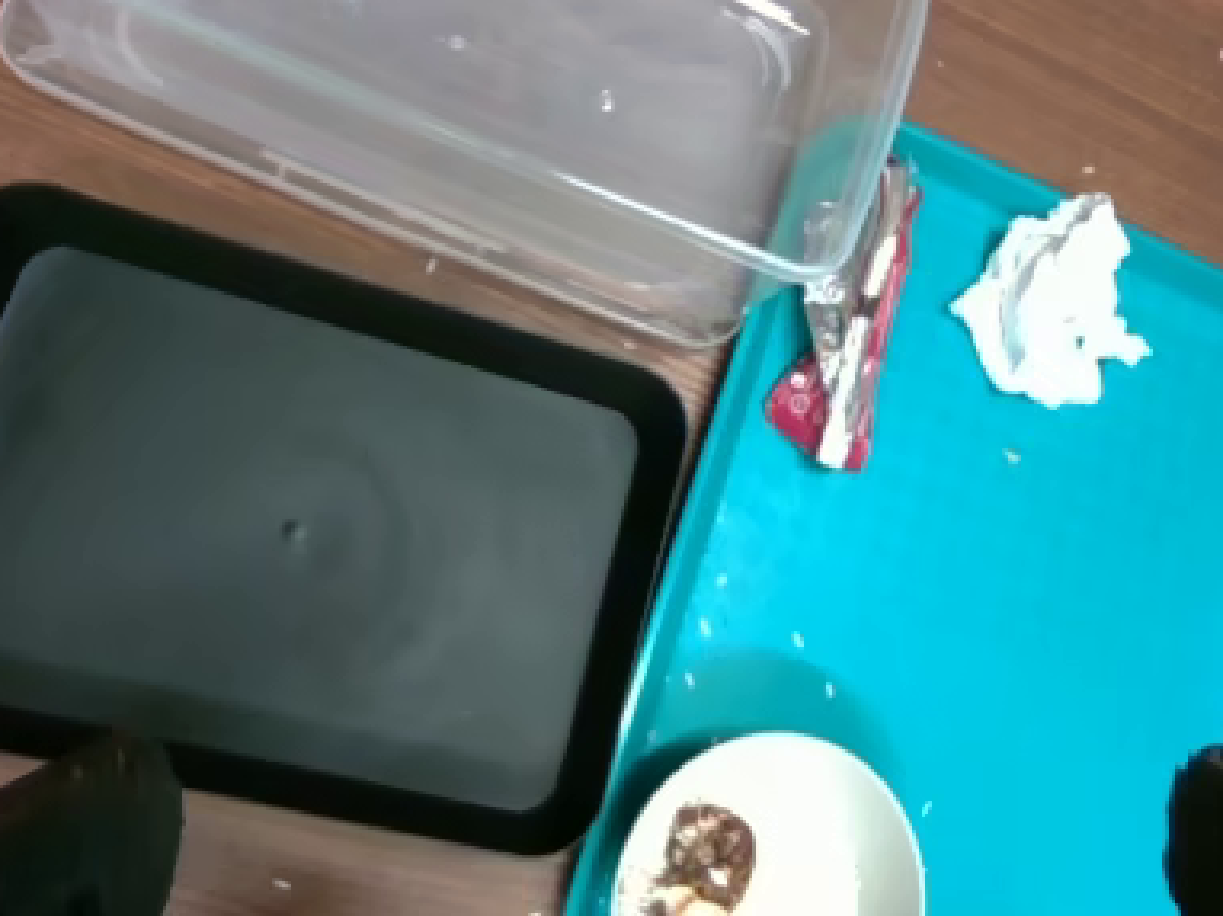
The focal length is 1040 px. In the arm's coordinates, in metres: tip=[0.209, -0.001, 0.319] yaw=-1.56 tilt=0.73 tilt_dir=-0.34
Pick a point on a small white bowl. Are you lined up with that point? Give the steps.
Small white bowl: pixel (814, 802)
Spot straight below the gripper: (426, 679)
Error right in the picture ≈ 0.152 m
Error up in the picture ≈ -0.047 m
Picture right, in the arm's axes = (cos(yaw), sin(yaw)) = (cos(-1.56), sin(-1.56)) = (0.011, -1.000)
Picture up, in the arm's axes = (-sin(yaw), cos(yaw)) = (1.000, 0.011)
Move = error right · picture right + error up · picture up = 0.152 · (0.011, -1.000) + (-0.047) · (1.000, 0.011) = (-0.045, -0.153) m
Target = tip + move = (0.209, -0.001) + (-0.045, -0.153) = (0.164, -0.154) m
Length of the move = √((-0.045)² + (-0.153)²) = 0.159 m
Lined up (within 0.02 m)? 0.159 ≥ 0.02, so no
